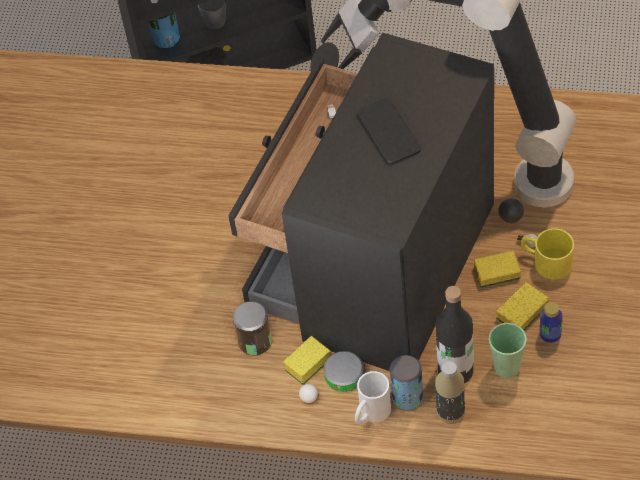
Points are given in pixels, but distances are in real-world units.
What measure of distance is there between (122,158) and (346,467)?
101.4 centimetres

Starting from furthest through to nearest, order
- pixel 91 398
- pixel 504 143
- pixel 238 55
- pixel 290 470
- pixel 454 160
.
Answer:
1. pixel 238 55
2. pixel 290 470
3. pixel 504 143
4. pixel 91 398
5. pixel 454 160

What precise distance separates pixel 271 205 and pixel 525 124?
0.589 meters

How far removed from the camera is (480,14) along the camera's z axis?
362.6cm

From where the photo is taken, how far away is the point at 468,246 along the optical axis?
395.7cm

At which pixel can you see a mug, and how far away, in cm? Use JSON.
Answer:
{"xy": [552, 253], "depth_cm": 397.2}

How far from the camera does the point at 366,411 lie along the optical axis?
3738 millimetres

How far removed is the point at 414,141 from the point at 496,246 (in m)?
0.514

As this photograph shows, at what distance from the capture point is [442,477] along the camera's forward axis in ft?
14.986

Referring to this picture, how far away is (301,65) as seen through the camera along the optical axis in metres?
5.401

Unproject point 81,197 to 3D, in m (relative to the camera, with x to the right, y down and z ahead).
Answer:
(-0.554, -0.099, 4.171)

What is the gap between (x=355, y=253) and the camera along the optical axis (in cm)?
351.2

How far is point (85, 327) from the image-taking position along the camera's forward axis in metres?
3.961

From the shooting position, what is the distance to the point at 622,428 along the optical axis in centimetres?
371.2

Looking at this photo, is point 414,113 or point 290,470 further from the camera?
point 290,470

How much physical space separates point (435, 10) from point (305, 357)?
1.952 metres

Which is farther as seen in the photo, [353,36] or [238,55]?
[238,55]

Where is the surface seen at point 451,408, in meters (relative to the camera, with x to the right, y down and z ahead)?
(0.271, 0.347, 3.696)
